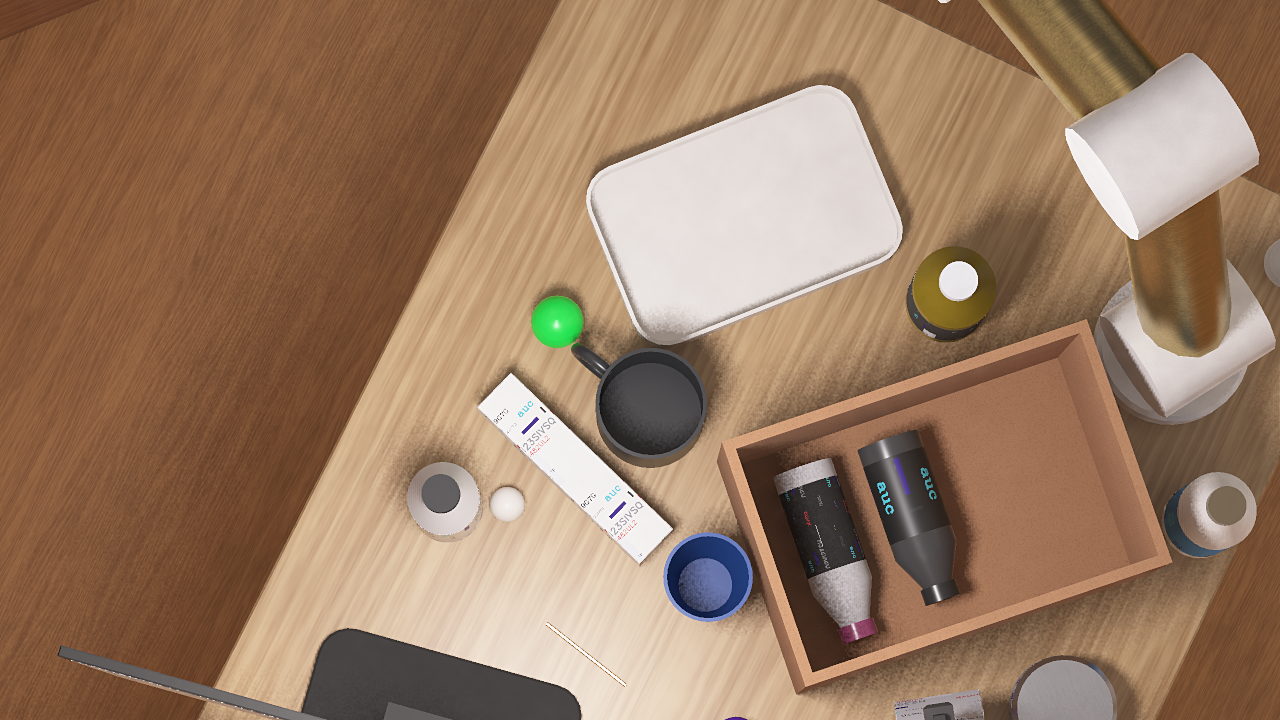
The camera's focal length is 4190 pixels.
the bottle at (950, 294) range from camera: 329 centimeters
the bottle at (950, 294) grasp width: 7 centimeters
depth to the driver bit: 339 centimeters
